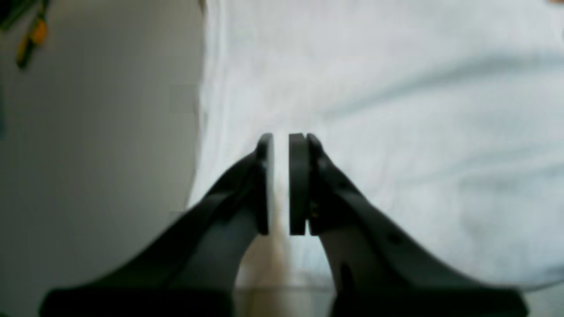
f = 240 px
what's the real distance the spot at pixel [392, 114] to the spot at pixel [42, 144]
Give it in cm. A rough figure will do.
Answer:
About 39 cm apart.
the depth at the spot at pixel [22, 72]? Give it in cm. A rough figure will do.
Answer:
About 37 cm.
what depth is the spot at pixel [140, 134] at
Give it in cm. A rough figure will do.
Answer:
About 23 cm from the camera.
